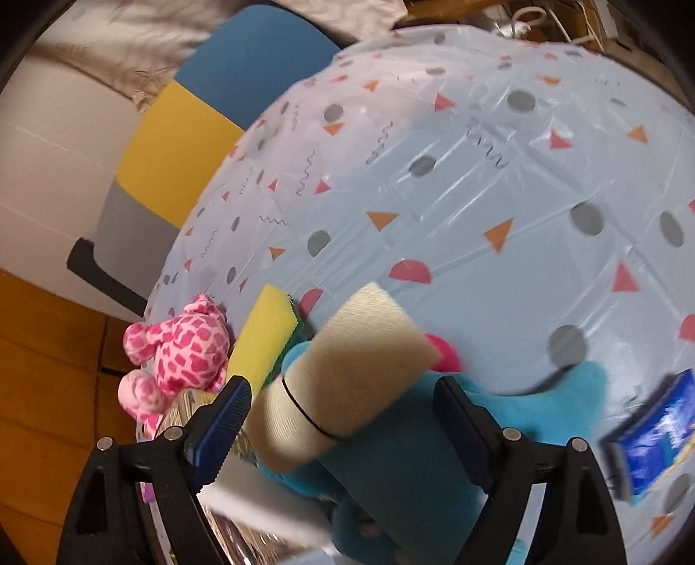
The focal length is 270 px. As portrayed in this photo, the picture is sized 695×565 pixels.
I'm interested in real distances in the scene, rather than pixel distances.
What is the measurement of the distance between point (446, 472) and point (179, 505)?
4.18 inches

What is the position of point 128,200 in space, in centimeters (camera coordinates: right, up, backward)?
(-70.0, 33.9, -62.1)

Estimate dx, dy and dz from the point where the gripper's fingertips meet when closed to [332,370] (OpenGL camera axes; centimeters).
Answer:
(-0.5, 0.7, 1.3)

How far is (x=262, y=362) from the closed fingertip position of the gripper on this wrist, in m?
0.10

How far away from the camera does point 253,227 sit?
41.1 centimetres

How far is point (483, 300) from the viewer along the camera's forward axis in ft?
0.56

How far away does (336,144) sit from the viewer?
0.30 meters

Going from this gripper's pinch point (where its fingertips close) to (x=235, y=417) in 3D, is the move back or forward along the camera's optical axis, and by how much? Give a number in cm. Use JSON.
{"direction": "back", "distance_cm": 3.6}

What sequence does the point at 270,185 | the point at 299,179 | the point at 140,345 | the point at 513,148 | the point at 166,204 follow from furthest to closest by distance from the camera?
the point at 166,204
the point at 270,185
the point at 299,179
the point at 140,345
the point at 513,148

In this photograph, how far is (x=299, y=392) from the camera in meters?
0.12

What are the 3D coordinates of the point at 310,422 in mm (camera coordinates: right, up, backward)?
(-14, -55, -116)

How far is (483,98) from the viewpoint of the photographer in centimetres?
18.8

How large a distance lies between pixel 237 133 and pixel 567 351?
0.82m

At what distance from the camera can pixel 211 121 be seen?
55.2 centimetres

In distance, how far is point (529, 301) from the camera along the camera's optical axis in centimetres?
15.1

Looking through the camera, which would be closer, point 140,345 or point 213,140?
point 140,345

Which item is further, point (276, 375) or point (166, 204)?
point (166, 204)

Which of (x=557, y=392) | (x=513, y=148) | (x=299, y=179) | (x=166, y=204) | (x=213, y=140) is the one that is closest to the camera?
(x=557, y=392)

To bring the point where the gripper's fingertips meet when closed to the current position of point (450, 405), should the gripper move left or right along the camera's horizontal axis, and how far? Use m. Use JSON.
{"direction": "right", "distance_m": 0.040}

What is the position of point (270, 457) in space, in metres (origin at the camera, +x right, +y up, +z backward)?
(-0.037, -0.082, -0.122)

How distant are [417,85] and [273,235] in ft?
0.92

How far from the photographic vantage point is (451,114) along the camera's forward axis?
0.21 m

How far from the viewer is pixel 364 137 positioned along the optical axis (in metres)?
0.28

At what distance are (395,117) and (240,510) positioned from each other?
0.39 metres

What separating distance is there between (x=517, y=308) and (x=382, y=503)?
0.486 ft

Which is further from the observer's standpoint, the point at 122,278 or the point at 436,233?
the point at 122,278

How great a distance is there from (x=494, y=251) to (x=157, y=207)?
0.90m
